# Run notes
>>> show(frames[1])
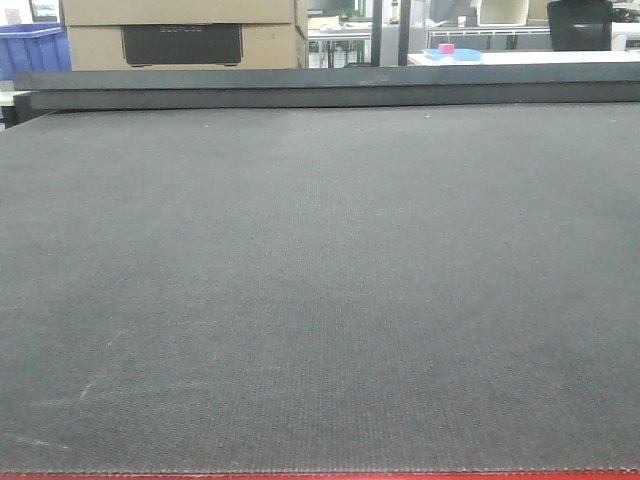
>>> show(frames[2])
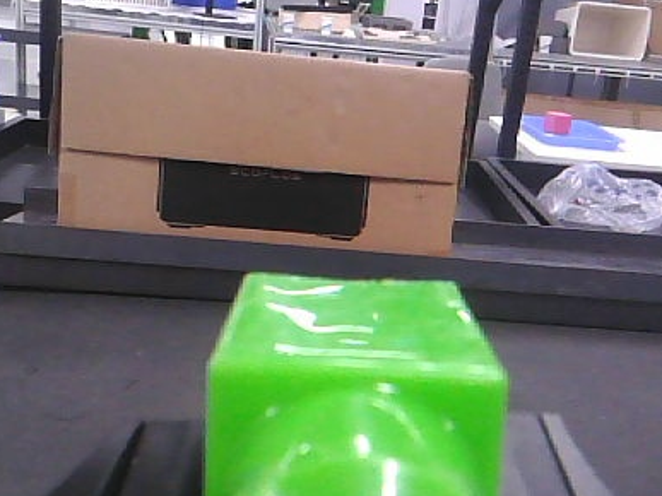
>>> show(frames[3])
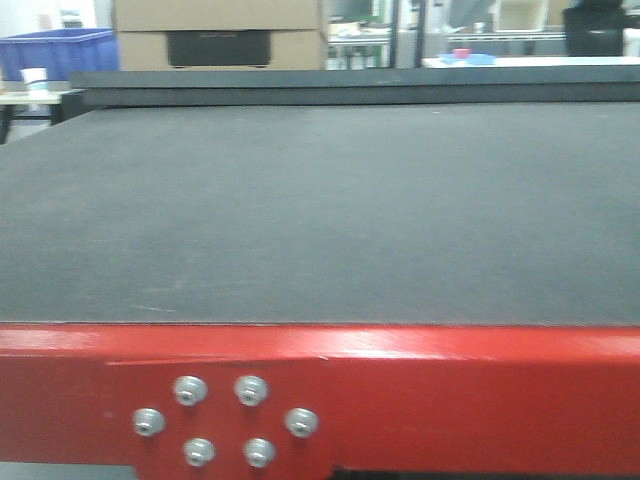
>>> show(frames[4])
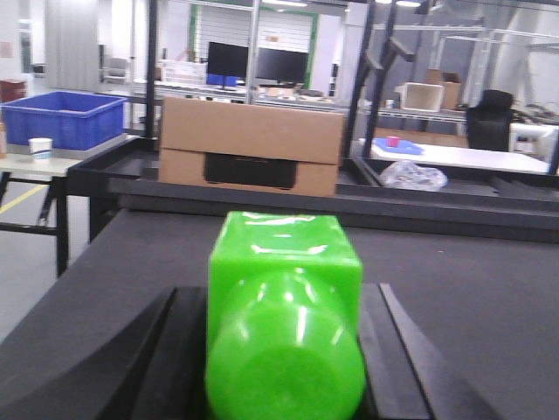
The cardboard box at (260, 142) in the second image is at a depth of 93.3 cm.
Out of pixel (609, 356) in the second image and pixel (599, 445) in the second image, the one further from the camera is pixel (609, 356) in the second image.
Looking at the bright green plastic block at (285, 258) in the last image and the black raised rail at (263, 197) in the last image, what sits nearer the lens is the bright green plastic block.
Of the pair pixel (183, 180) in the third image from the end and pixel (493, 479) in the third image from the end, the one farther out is pixel (183, 180) in the third image from the end.
